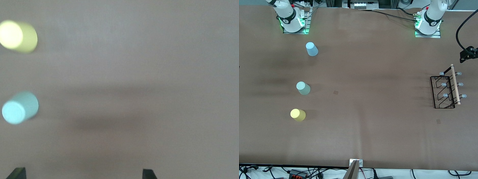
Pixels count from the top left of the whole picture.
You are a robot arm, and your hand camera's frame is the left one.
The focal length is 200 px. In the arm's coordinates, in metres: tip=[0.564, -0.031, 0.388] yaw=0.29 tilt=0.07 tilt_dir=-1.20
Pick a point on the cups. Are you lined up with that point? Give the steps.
Cups: at (19, 107)
Going straight down, the gripper lands at: (92, 96)
Error right in the picture ≈ -0.172 m
Error up in the picture ≈ -0.008 m
Picture right, in the arm's axes = (cos(yaw), sin(yaw)) = (cos(0.29), sin(0.29)) = (0.958, 0.286)
Picture up, in the arm's axes = (-sin(yaw), cos(yaw)) = (-0.286, 0.958)
Move = error right × picture right + error up × picture up = -0.172 × (0.958, 0.286) + (-0.008) × (-0.286, 0.958) = (-0.162, -0.057) m
New position = tip + move = (0.564, -0.031) + (-0.162, -0.057) = (0.402, -0.088) m
Length of the move = √((-0.162)² + (-0.057)²) = 0.172 m
Lined up (within 0.02 m)? 0.172 ≥ 0.02, so no
